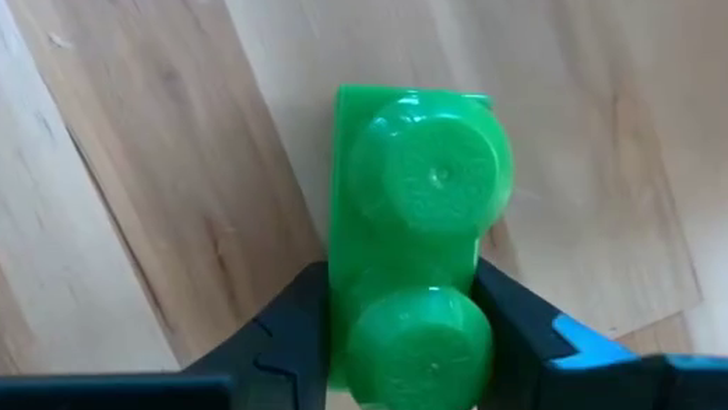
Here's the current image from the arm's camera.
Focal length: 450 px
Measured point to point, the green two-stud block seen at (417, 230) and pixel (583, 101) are 0.056 meters apart.
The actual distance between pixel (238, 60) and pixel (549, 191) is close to 0.077 meters.
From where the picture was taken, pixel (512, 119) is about 0.105 meters away.
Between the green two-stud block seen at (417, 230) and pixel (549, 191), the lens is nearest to the green two-stud block seen at (417, 230).
